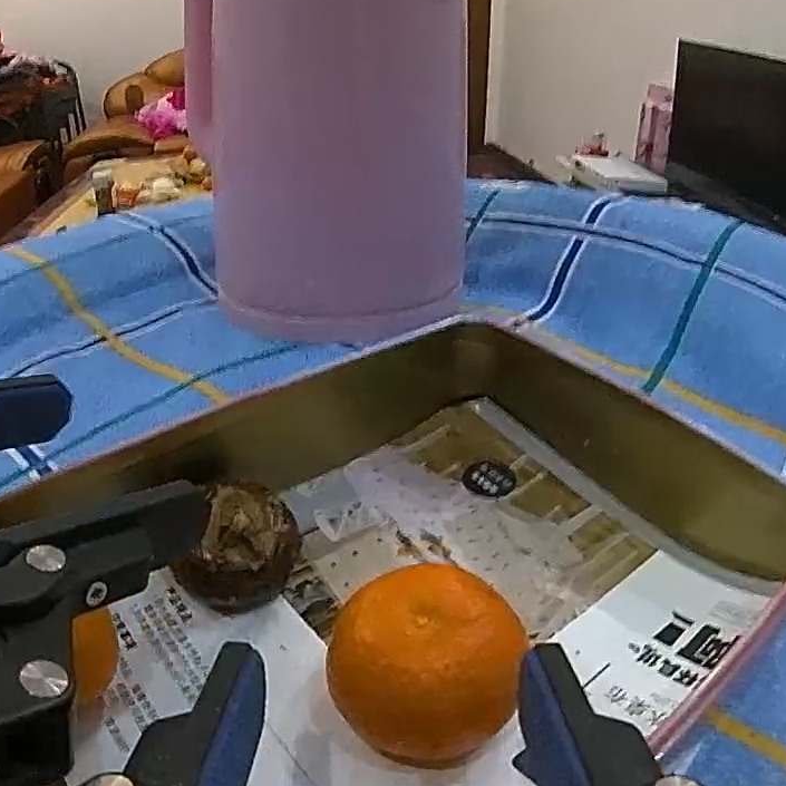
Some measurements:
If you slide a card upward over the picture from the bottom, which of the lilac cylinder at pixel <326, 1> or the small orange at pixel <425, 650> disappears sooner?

the small orange

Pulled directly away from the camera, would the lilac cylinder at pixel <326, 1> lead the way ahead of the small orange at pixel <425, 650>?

yes

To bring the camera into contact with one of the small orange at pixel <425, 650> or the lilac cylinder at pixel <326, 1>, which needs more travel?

the lilac cylinder

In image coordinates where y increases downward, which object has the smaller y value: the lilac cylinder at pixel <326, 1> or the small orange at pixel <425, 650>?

the lilac cylinder

